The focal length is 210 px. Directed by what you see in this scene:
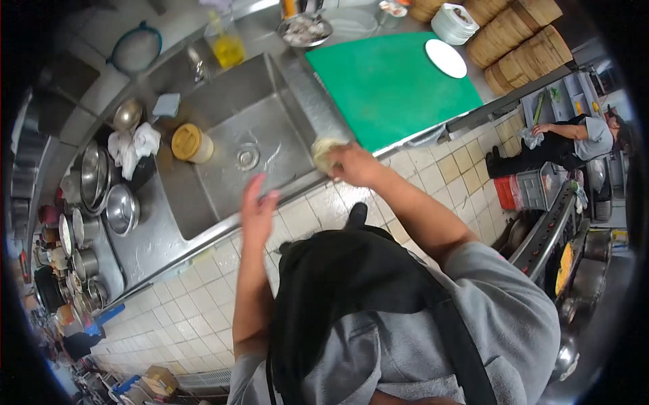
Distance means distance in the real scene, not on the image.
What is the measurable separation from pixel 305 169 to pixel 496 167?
187.3cm

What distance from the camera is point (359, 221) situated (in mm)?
1332

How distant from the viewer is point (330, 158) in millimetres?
506

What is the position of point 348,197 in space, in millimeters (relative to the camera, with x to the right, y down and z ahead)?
(159, -41, 1381)

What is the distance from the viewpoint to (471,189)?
4.831 feet

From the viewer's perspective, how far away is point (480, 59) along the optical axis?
54.3 cm

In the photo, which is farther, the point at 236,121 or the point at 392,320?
the point at 236,121

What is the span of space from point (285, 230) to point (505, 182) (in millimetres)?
1960

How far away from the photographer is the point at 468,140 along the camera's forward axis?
1.485m

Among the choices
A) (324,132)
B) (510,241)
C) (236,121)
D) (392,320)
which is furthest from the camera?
(510,241)

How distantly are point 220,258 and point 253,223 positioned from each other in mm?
1153

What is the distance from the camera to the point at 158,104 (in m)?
0.483

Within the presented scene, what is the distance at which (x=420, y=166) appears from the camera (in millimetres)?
1426

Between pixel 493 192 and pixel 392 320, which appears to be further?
pixel 493 192

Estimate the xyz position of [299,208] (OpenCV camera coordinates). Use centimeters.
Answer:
(-16.7, 3.4, 136.2)

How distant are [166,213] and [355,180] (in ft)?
1.896

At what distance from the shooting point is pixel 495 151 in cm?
150.3

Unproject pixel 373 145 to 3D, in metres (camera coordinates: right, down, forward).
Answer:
(0.133, -0.157, 0.544)

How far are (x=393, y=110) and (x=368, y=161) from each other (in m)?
0.261

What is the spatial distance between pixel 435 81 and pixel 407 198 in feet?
1.684

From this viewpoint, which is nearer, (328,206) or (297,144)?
(297,144)

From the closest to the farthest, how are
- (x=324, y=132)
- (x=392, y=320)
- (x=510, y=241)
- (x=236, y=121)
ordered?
(x=392, y=320), (x=324, y=132), (x=236, y=121), (x=510, y=241)

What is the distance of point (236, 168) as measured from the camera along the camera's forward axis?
32.65 inches
